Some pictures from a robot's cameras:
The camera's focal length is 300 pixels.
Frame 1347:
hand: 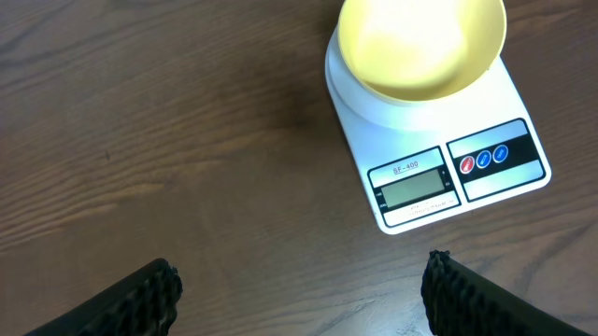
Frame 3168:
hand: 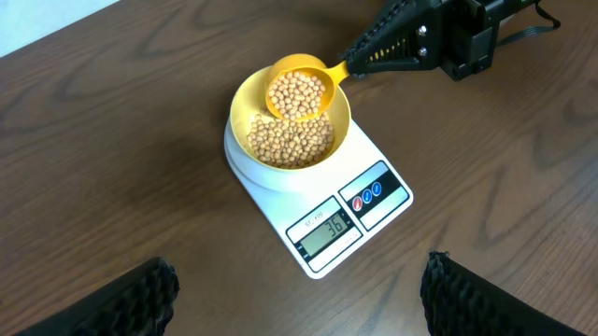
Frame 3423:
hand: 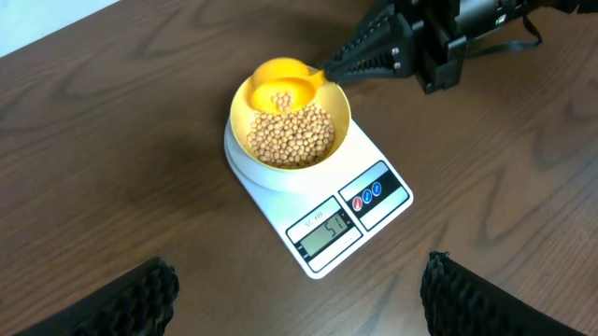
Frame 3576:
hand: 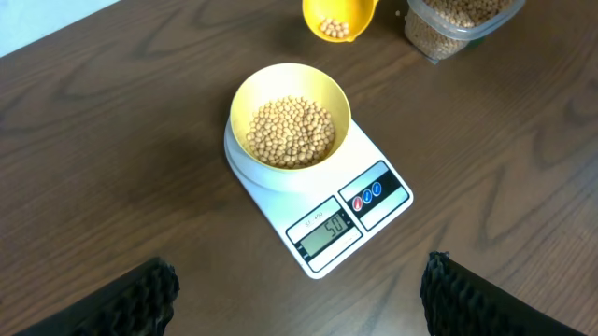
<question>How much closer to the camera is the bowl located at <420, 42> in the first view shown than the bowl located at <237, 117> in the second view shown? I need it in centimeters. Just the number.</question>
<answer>4.3</answer>
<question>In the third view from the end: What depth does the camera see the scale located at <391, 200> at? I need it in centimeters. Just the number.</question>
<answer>35.1</answer>
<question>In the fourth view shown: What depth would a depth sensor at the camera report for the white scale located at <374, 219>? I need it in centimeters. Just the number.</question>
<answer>34.2</answer>
